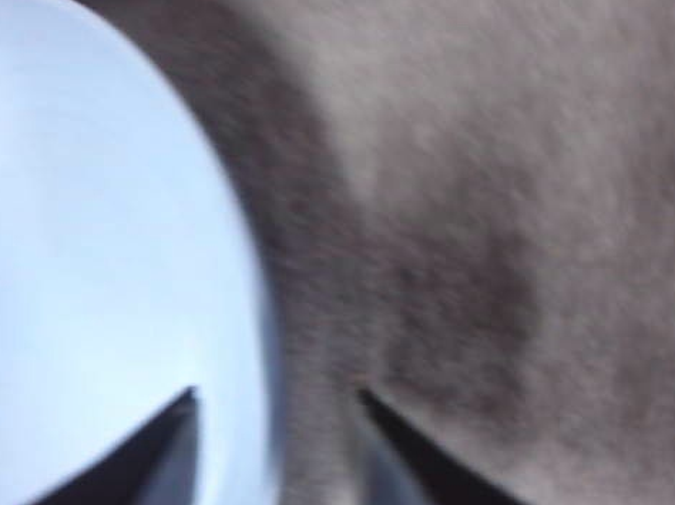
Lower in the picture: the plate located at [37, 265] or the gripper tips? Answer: The gripper tips
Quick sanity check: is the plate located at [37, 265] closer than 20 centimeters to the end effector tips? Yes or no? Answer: Yes
